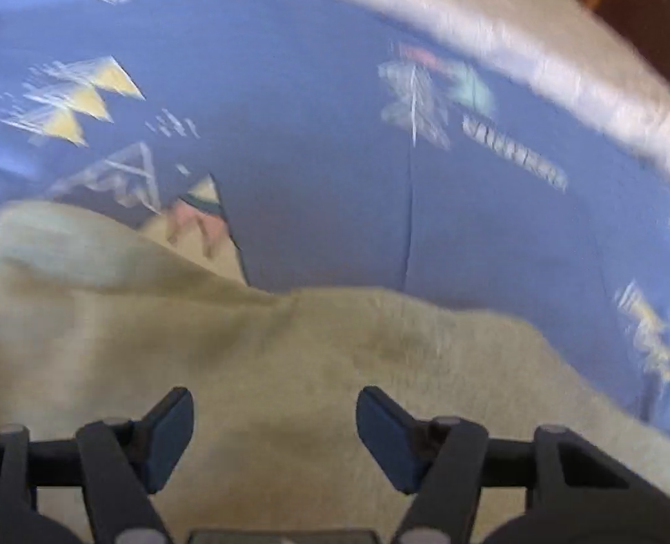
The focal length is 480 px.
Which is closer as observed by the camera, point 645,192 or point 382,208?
point 382,208

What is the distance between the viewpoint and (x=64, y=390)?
0.509 ft

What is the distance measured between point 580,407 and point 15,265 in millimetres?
320

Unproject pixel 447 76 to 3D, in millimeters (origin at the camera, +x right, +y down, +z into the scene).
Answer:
(169, -283, 648)

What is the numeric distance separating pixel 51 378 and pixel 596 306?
451 mm

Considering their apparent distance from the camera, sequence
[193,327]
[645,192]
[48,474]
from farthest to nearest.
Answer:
[645,192] > [193,327] > [48,474]

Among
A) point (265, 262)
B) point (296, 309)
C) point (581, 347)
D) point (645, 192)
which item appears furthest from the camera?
point (645, 192)

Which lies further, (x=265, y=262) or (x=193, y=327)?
(x=265, y=262)

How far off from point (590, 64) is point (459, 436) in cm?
100.7

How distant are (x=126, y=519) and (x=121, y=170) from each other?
0.895ft

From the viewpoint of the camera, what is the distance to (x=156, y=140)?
0.32m

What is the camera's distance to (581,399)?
0.27m

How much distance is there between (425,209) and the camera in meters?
0.39

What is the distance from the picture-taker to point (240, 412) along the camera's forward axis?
0.19 meters

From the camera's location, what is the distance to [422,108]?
1.735 ft

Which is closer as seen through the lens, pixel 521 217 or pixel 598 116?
pixel 521 217

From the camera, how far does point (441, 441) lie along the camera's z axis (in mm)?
99

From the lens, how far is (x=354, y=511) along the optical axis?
186mm

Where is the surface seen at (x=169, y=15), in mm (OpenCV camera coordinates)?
(-176, -290, 460)

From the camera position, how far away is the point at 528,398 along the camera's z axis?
0.807ft

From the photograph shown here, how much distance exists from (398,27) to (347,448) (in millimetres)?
713

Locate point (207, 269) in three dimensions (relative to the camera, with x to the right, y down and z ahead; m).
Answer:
(-0.072, -0.002, 0.266)

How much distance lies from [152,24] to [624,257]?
1.987ft
